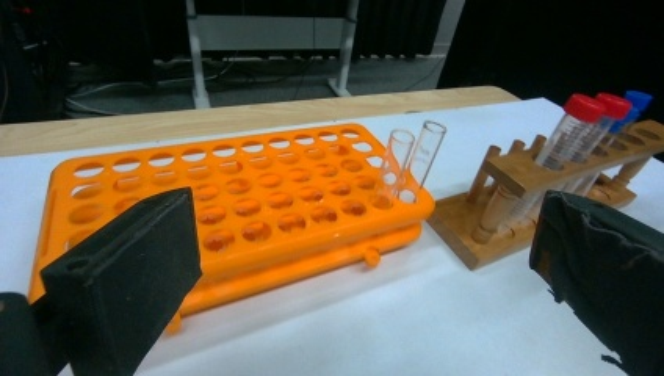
how far is the orange tube rack at 237,206 from the surface at 312,295 in real life
79 millimetres
Is the surface at 154,213 more in the foreground than the orange tube rack at 237,206? Return a boolean.
true
Tell me which of the surface at 312,295 and the surface at 257,122 sits nearer to the lens.
the surface at 312,295
Is the surface at 220,130 farther from the camera than the surface at 339,105? Return a boolean.
false
Could you work out the distance between the surface at 154,213 and the surface at 339,105?
451 millimetres
From this vantage point, how far off is the surface at 174,287?
76 millimetres
